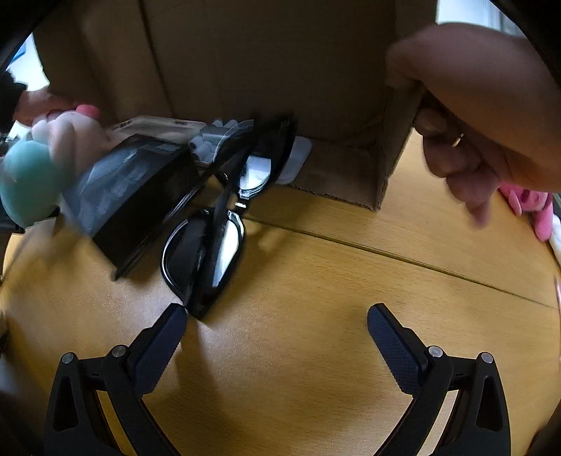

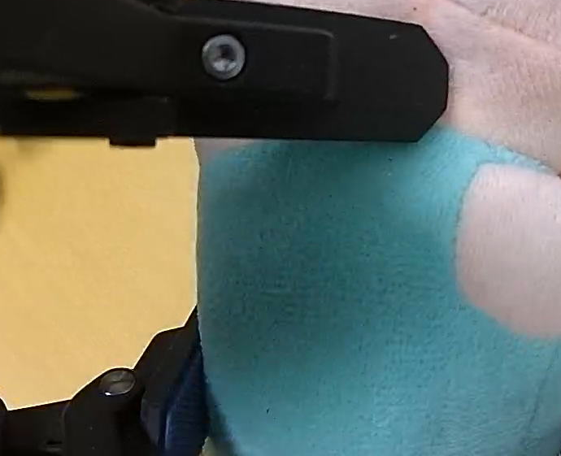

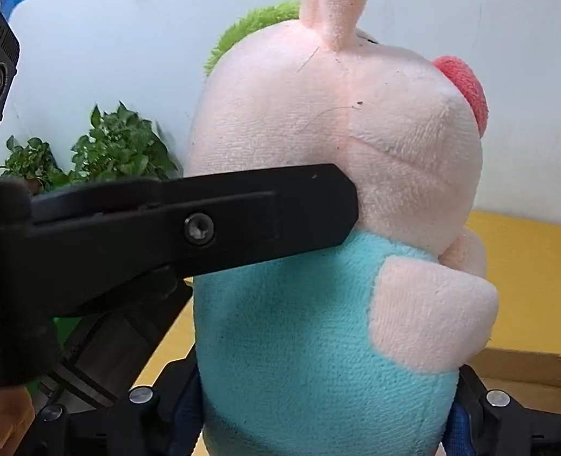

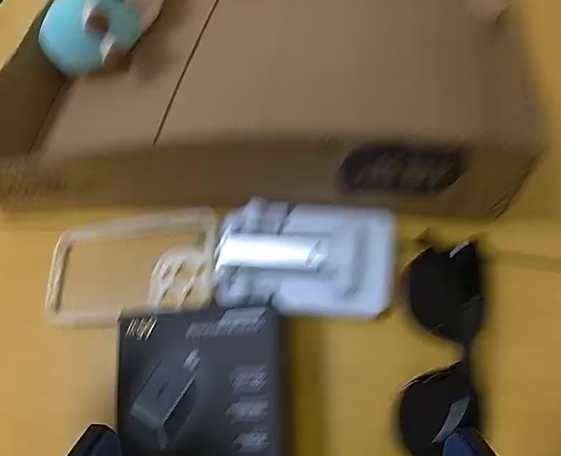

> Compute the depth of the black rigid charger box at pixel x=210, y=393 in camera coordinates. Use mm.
226 mm.
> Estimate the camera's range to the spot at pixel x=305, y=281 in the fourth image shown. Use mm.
272 mm.
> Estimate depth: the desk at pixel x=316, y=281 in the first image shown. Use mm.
124 mm.
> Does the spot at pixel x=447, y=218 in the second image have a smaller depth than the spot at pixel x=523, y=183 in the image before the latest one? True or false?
True.
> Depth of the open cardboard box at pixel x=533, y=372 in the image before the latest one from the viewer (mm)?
410 mm.
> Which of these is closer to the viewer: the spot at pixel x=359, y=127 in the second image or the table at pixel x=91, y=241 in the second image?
The spot at pixel x=359, y=127 in the second image.
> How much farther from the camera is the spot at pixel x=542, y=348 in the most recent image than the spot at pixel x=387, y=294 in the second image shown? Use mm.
149 mm.
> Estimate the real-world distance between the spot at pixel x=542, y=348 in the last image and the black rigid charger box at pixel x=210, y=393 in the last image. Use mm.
204 mm.
